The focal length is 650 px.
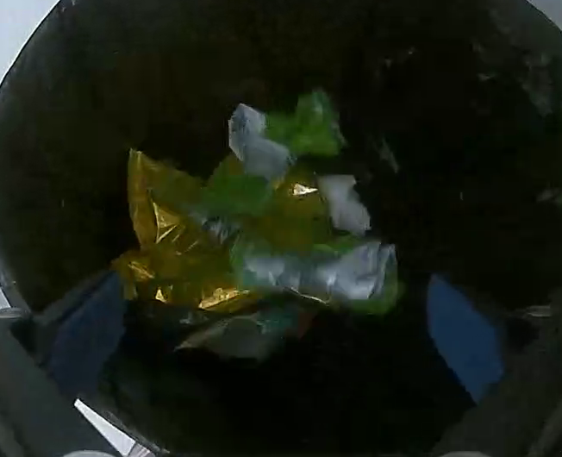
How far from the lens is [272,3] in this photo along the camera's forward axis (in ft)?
1.13

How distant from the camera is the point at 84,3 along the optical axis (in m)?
0.27

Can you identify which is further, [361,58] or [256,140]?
[256,140]

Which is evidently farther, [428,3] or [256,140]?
[256,140]

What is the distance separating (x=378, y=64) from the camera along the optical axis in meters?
0.39

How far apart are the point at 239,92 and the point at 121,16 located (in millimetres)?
135

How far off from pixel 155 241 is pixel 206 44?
130mm

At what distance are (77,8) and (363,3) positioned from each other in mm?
159

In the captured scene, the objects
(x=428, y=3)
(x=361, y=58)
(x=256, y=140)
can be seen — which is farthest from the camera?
(x=256, y=140)

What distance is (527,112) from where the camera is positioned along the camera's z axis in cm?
32.5

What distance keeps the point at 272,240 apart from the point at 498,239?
0.14m

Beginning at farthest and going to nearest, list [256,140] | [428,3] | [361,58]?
[256,140], [361,58], [428,3]

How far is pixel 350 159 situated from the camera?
17.34 inches

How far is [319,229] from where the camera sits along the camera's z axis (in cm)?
42.5

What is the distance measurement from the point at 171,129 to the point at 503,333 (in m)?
0.34

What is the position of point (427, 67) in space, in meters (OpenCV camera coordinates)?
(0.085, -0.092, 0.361)

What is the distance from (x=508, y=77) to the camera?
319 millimetres

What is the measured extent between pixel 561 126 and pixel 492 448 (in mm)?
291

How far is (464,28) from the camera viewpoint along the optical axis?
321mm

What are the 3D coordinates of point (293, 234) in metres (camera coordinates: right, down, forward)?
(0.008, 0.004, 0.419)

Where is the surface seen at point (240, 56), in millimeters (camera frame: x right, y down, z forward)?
(-25, -105, 384)

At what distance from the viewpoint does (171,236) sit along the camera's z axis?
411 millimetres
